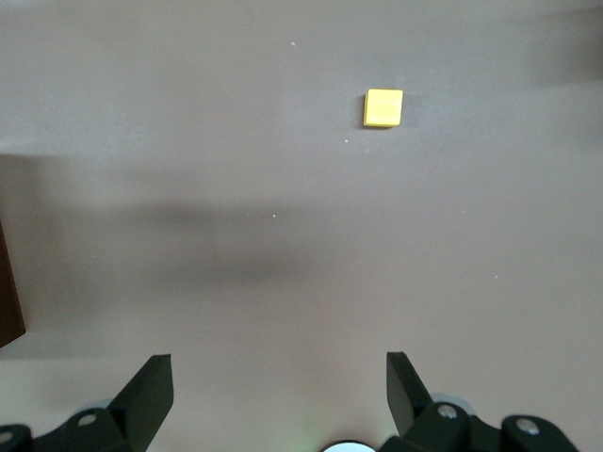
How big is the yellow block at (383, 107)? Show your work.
Real size ≈ 5.2 cm
Opposite edges: (382, 127), (384, 90)
Size in pixels = √((384 − 382)² + (127 − 90)²) = 37 px
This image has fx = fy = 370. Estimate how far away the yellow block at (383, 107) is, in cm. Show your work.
Distance = focal length × real size ÷ size in pixels = 370 × 5.2 ÷ 37 = 52.0 cm
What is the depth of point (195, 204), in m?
0.635
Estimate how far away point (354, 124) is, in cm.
58.4
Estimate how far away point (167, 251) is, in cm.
65.8
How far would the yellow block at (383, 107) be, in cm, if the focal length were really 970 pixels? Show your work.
Distance = focal length × real size ÷ size in pixels = 970 × 5.2 ÷ 37 = 136.3 cm
